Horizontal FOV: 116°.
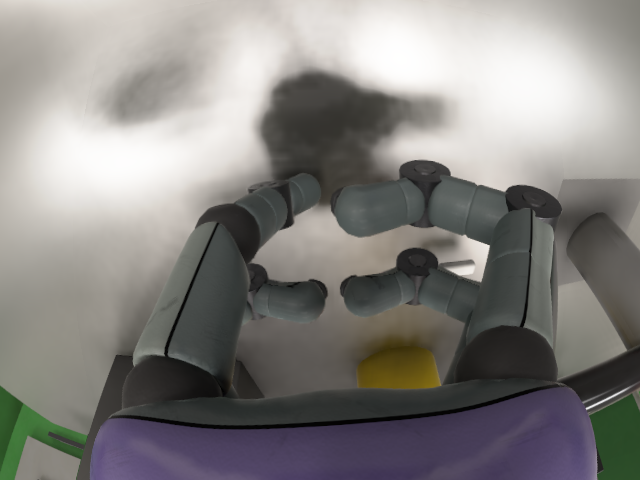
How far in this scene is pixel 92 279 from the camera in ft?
0.612

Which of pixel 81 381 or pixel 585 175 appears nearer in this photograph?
pixel 585 175

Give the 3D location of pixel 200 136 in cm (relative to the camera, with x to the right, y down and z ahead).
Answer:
(-5.3, -4.6, 12.7)

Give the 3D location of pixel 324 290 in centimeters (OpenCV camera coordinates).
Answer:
(0.2, 1.8, 11.4)

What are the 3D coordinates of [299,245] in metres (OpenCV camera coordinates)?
(-0.011, 0.003, 0.167)

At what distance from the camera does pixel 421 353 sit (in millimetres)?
232

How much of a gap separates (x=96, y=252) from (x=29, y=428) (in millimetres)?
2256

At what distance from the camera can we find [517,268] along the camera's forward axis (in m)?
0.053

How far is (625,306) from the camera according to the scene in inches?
4.46

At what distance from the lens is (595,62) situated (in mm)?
95

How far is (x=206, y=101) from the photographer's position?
117 mm

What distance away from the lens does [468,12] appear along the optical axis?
92 millimetres

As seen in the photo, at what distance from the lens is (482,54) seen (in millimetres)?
103

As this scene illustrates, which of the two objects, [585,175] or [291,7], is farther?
[585,175]

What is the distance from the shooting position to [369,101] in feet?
0.392

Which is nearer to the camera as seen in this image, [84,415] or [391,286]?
[391,286]

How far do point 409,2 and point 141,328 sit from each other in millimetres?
275

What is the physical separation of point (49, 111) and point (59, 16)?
0.164 feet

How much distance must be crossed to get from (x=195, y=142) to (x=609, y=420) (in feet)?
3.300

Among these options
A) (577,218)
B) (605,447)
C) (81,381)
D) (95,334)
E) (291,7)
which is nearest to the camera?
(291,7)

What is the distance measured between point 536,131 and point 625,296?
4.20 inches

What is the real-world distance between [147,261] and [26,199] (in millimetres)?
100

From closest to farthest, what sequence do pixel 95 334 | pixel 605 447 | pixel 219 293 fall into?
pixel 219 293 < pixel 95 334 < pixel 605 447
